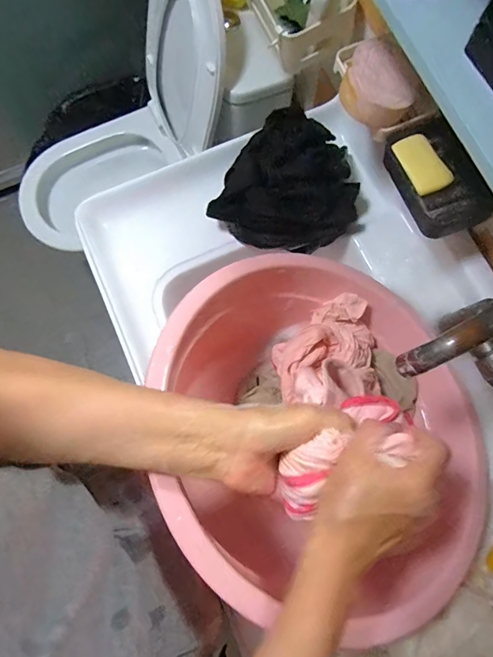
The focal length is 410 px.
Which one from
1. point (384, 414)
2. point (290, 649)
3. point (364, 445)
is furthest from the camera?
point (384, 414)

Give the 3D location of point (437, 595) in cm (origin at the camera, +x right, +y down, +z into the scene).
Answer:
(19.0, 26.5, 39.8)

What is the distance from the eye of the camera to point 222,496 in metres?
0.544

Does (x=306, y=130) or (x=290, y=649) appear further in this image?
(x=306, y=130)

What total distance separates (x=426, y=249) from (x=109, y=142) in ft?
3.201

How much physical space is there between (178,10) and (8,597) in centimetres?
101.4

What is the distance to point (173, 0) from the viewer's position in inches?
33.25

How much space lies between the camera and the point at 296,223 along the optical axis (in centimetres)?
58.4

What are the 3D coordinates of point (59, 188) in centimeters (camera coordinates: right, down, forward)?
(-55.6, -41.6, 122.5)

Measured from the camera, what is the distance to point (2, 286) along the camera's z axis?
1.756 meters

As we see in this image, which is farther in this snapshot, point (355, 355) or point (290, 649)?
point (355, 355)

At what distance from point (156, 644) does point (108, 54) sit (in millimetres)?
1447

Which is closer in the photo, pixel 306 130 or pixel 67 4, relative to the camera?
pixel 306 130

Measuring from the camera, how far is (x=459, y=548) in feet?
1.412

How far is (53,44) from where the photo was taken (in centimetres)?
119.0

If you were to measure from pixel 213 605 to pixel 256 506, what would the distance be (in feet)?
0.418

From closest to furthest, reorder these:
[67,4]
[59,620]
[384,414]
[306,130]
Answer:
[59,620] < [384,414] < [306,130] < [67,4]

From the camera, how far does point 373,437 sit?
33.5 cm

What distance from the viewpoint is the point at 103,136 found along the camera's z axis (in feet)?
3.804

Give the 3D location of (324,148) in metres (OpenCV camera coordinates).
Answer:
(0.109, -0.253, 0.573)

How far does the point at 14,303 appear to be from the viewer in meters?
1.811

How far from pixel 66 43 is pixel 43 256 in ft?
2.714

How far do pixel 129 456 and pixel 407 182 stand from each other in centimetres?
42.5
